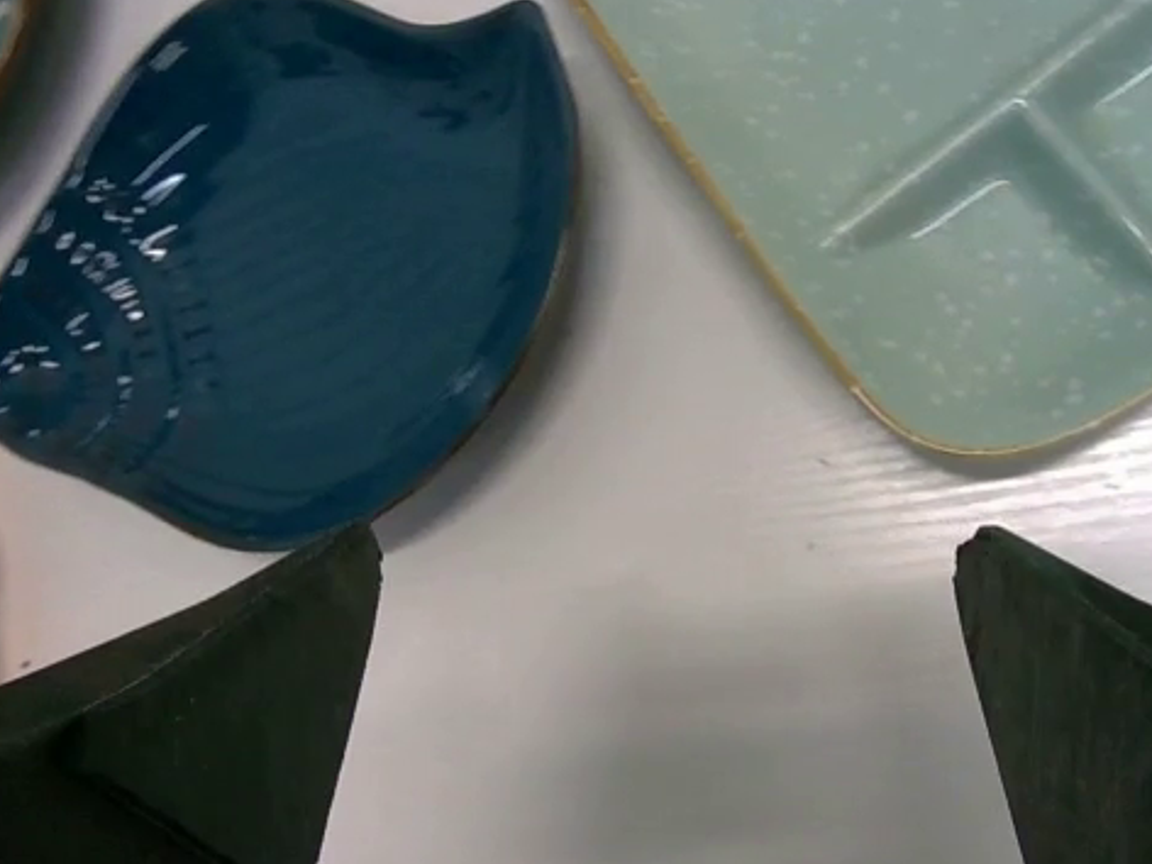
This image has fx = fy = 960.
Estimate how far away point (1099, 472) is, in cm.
21.0
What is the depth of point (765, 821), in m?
0.222
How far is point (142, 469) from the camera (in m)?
0.261
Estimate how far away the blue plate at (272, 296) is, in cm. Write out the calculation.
True size: about 14.5 cm
Edge pixels: (157, 513), (412, 27)
Size in the image = sqrt((412 - 157)^2 + (513 - 27)^2) = 549 px
Depth = focal length * true size / size in the image = 960 * 14.5 / 549 = 25.4 cm
